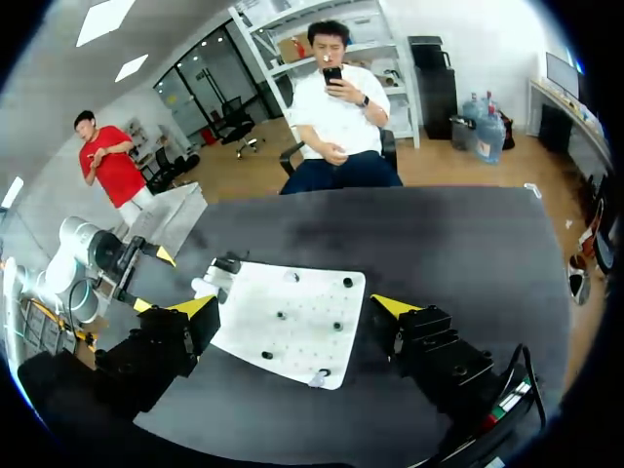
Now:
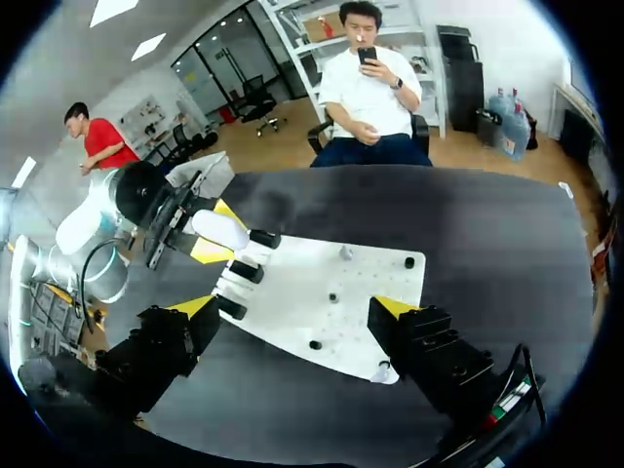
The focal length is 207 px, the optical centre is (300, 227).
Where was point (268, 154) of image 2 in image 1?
[248, 176]
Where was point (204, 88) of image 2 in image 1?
[185, 109]
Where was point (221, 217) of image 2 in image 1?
moved
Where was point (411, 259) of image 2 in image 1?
[349, 280]
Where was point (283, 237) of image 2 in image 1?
[242, 263]
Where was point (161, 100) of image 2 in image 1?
[144, 123]
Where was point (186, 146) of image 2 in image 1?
[169, 169]
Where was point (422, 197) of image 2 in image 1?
[370, 219]
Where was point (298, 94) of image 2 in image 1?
[276, 113]
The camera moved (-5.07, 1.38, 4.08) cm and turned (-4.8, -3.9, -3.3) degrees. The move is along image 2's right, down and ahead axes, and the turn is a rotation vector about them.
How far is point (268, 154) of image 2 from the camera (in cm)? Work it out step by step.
Match in image 1: (248, 176)
Lens distortion: small
Corrected for the turn = (248, 176) rotated by (4.8, 3.9, 3.3) degrees = (265, 155)
Parallax in x = 265 - 268 = -3 px, too small to triangulate
Depth ~ 228.5 cm
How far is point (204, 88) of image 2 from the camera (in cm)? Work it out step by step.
Match in image 1: (185, 109)
Lens distortion: too large to triangulate
Depth ~ 344.7 cm
